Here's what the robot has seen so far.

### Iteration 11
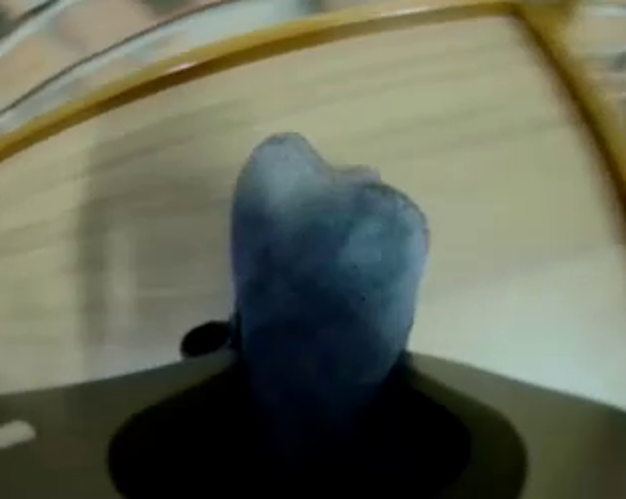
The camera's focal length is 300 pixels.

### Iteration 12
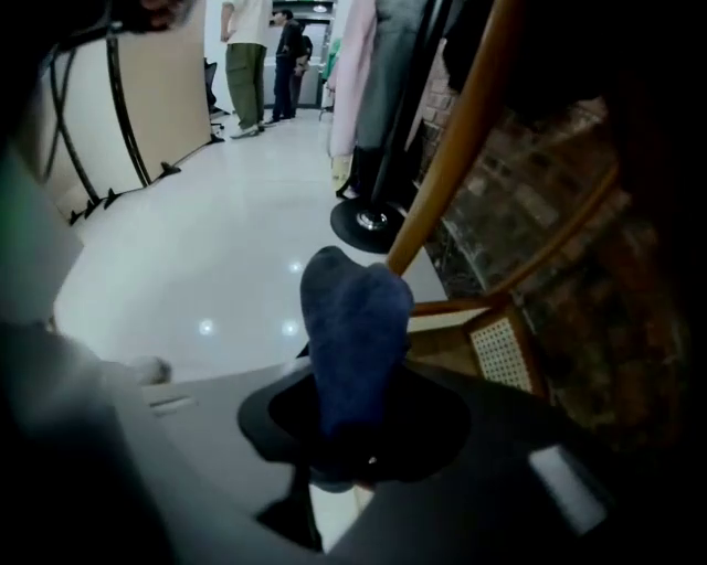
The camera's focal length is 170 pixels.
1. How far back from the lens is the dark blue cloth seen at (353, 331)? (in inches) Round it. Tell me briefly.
Roughly 3 in from the viewpoint.
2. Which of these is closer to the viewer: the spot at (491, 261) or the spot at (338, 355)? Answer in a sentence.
That's the spot at (338, 355).
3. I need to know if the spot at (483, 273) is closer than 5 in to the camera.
No
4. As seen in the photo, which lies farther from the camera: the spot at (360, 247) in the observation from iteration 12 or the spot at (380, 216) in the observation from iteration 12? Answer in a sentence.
The spot at (380, 216) in the observation from iteration 12 is the farther one.
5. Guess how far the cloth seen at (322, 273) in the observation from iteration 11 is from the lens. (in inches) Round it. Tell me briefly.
Estimated at 3 in.
